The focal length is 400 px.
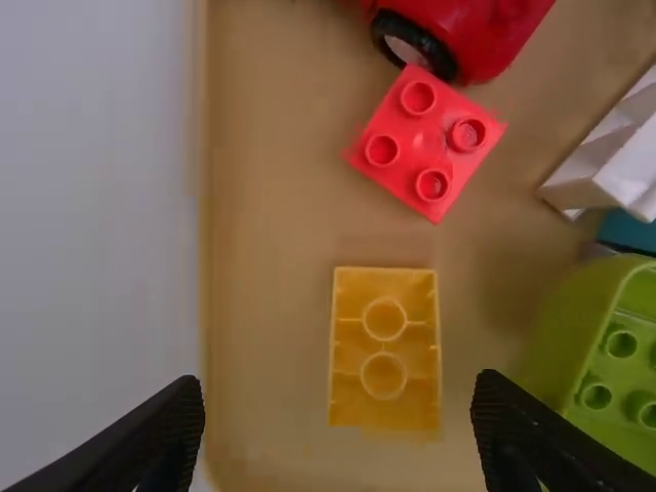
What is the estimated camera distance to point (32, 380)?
162 millimetres

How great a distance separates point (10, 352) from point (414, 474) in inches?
6.59

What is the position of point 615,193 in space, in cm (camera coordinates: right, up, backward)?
(6.2, 1.3, -8.9)

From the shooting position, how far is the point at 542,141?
12.7cm

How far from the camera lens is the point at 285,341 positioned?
14.6cm

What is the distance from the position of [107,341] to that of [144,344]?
16mm

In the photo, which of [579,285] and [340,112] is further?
[340,112]

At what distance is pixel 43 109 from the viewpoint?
0.143 meters

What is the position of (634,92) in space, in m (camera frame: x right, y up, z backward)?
(0.088, 0.046, -0.117)

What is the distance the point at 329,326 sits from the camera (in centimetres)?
14.3

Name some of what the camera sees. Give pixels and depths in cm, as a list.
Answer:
- yellow plastic block (384, 350): 12.3 cm

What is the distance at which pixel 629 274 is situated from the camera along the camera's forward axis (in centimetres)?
8.9

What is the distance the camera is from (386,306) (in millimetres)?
128

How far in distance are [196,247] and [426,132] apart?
0.278 ft

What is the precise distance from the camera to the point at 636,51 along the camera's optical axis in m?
0.120

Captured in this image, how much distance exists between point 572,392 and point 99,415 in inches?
6.66
